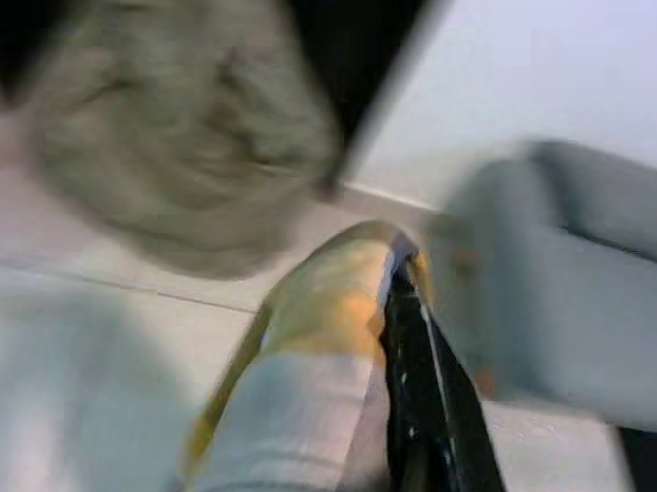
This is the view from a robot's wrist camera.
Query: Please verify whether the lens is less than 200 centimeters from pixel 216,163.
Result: yes
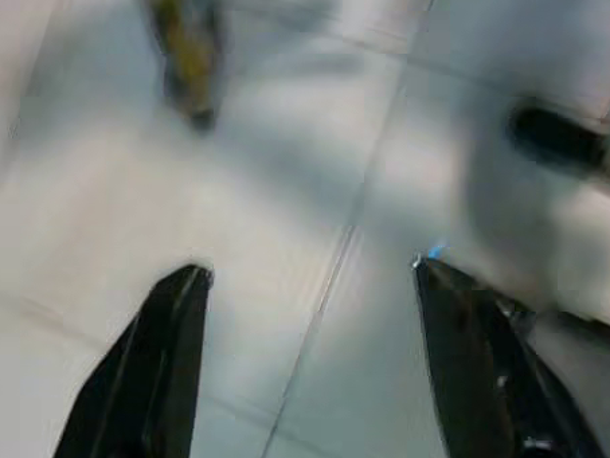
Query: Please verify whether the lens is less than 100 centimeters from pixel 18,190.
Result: yes
